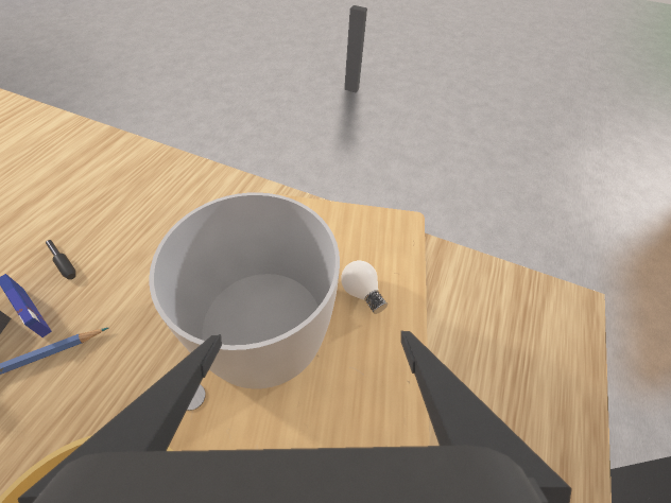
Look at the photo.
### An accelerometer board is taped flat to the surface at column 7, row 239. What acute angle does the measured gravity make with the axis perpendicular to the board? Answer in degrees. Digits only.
0

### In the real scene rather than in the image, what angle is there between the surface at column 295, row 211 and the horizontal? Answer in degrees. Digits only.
89

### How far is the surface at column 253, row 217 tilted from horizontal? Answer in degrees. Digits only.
88

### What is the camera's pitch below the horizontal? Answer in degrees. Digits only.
54

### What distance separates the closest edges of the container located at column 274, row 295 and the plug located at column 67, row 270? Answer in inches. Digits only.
6

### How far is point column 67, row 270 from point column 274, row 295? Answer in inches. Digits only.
8

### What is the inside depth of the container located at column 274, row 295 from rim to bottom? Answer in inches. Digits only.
4

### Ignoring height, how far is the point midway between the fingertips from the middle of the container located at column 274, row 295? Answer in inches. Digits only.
4

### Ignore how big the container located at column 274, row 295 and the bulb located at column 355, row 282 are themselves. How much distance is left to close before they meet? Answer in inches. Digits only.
1

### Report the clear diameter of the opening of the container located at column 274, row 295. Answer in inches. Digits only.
5

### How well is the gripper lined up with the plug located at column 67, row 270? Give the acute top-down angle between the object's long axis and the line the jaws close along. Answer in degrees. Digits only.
46

